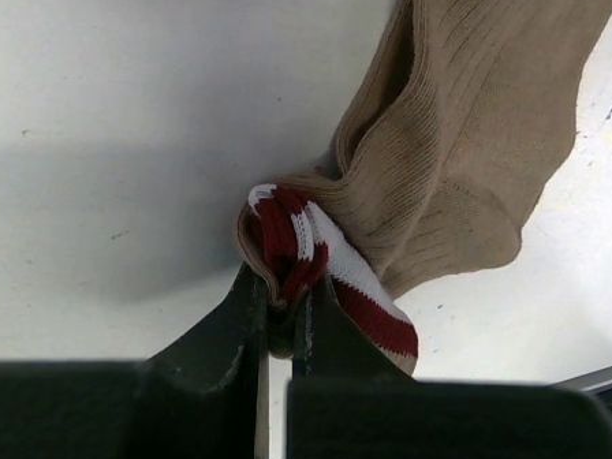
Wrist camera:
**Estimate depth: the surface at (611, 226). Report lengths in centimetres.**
Depth: 23.9 centimetres.

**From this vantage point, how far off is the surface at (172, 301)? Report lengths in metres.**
The surface at (172, 301) sits about 0.156 metres away.

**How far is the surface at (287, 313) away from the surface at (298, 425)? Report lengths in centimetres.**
I get 7.6 centimetres.

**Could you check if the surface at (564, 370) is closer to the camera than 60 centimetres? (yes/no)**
Yes

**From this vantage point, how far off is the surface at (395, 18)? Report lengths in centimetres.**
It's about 12.7 centimetres away.

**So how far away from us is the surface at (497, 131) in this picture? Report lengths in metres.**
0.163 metres from the camera.

